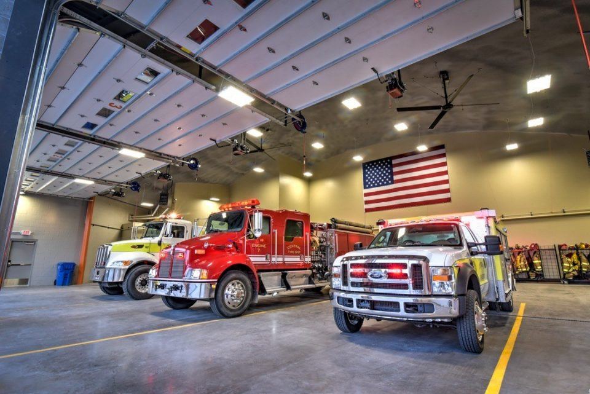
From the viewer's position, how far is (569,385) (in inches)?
106

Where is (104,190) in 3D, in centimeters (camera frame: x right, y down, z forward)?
(-1081, -38, 1625)

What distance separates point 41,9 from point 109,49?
10.1ft

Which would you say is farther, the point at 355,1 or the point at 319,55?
the point at 319,55

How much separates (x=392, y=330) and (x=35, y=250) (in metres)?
20.0

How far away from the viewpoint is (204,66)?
625 cm

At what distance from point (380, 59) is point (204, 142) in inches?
260

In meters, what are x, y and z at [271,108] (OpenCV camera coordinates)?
(-1.00, -3.83, 12.42)

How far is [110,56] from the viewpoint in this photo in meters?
5.87

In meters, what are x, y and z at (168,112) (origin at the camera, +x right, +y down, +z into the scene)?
(-3.57, -2.38, 8.06)

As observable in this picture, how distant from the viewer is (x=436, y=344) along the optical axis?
4.05 m

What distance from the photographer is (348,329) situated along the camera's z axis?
15.0 ft

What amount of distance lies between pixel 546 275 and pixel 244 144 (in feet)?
49.8

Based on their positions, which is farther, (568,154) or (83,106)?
(568,154)

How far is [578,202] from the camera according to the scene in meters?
12.8

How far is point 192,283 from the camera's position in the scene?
5.79 meters

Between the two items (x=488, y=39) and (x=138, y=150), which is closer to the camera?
(x=488, y=39)

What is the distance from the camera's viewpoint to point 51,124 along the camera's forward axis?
8.73 meters

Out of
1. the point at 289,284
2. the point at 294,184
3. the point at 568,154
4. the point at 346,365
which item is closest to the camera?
the point at 346,365

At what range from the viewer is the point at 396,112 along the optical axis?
13109 millimetres

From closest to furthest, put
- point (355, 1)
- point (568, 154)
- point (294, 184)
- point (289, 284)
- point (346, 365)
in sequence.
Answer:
point (346, 365) → point (355, 1) → point (289, 284) → point (568, 154) → point (294, 184)

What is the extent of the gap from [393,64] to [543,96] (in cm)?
807

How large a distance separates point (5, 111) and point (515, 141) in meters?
18.0
